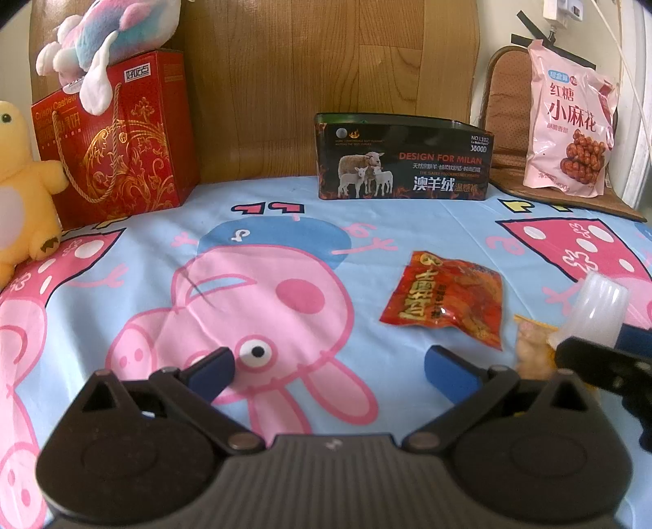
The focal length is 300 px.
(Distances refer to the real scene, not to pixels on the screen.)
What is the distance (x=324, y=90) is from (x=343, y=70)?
0.039m

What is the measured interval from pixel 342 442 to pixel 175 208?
323mm

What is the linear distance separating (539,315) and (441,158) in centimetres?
19.4

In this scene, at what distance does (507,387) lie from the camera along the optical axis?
0.245ft

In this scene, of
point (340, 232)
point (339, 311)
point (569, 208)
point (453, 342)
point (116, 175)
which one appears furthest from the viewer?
point (569, 208)

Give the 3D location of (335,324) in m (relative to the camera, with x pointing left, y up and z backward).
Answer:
(-0.001, -0.025, -0.164)

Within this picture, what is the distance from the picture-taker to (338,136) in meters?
0.268

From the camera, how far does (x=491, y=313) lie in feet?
0.514

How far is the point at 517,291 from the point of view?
18.1cm

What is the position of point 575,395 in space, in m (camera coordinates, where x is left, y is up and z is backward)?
(-0.072, -0.035, -0.064)

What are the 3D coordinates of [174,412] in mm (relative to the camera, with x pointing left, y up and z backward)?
(43, -36, -69)

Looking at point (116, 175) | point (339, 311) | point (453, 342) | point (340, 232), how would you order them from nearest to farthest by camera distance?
1. point (453, 342)
2. point (339, 311)
3. point (340, 232)
4. point (116, 175)

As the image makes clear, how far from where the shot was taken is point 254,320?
0.167m

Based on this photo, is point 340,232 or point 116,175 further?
point 116,175

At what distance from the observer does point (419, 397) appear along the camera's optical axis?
12.6 cm

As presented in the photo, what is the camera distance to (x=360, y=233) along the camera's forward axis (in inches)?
9.57

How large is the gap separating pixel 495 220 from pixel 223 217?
0.268m

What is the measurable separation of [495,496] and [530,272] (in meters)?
0.205

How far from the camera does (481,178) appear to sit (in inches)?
11.79

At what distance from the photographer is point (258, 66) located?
315 mm

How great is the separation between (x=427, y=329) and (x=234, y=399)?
0.106 m

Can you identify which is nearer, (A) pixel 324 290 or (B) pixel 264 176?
(A) pixel 324 290

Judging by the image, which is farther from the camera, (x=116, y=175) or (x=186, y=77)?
(x=186, y=77)
